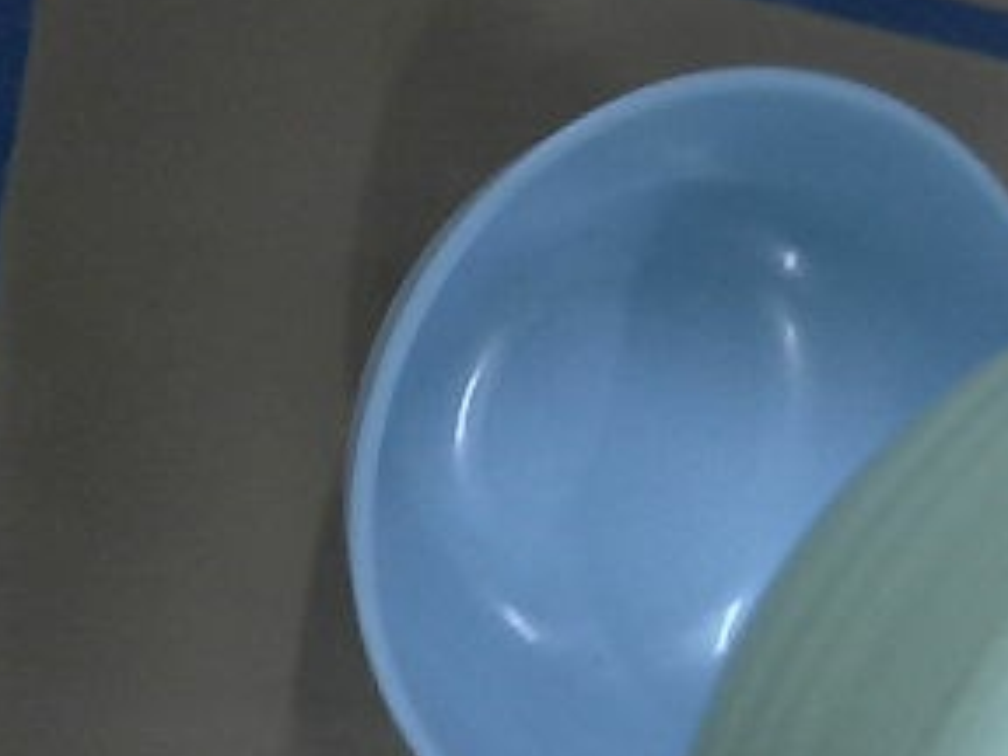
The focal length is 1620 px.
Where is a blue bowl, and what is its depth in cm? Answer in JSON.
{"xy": [659, 337], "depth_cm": 31.1}
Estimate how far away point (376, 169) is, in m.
0.294
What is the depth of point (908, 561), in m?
0.121
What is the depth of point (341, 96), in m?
0.290
